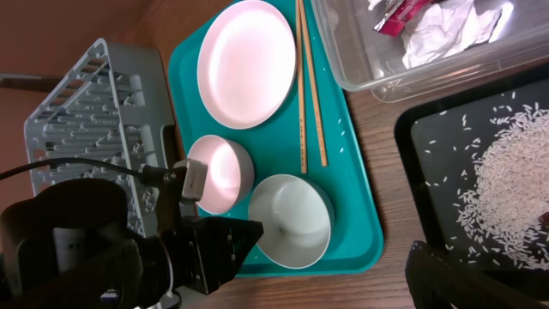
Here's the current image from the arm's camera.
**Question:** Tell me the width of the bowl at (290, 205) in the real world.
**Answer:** About 11.1 centimeters

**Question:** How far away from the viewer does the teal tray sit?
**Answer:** About 41.3 centimeters

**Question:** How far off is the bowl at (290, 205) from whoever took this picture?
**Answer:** About 39.7 centimeters

